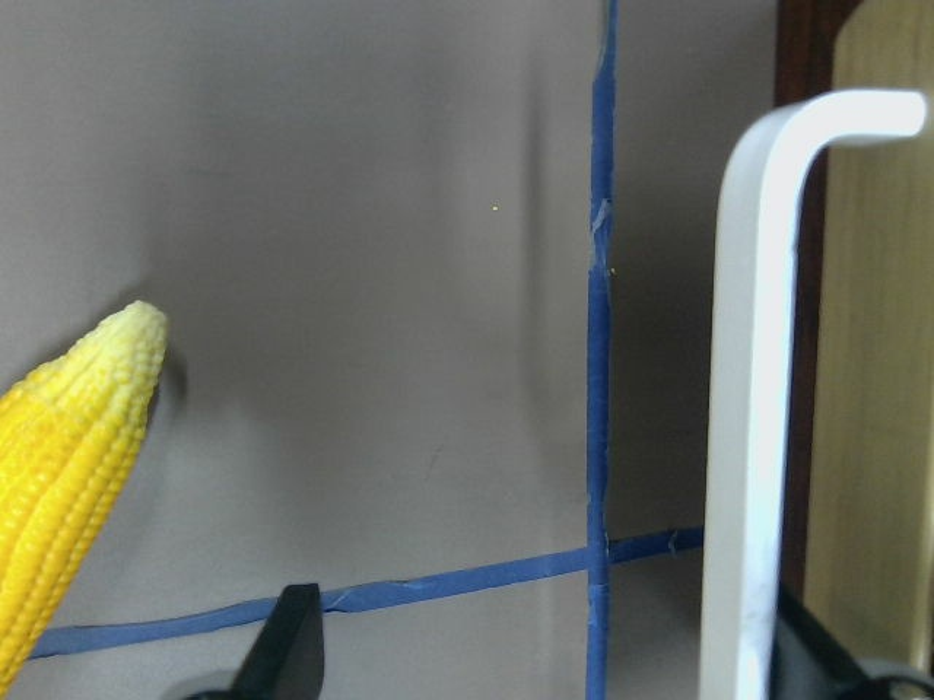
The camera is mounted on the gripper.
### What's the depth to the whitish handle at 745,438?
13.0 cm.

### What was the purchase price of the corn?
The price cannot be determined from the photograph.

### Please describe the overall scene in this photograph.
A yellow ear of corn lies at the left on a grey surface marked with crossing strips of blue tape. A white, bar-like handle with a bent end extends along the right side, beside a dark edge and a tan, wood-like panel. Dark parts, likely belonging to the gripper, are visible along the bottom edge.

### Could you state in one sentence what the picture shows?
The picture shows a close view of a grey surface with blue tape lines, a partly visible ear of yellow corn and a white handle-like bar.

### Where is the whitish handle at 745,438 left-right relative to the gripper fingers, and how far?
4.0 cm to the right.

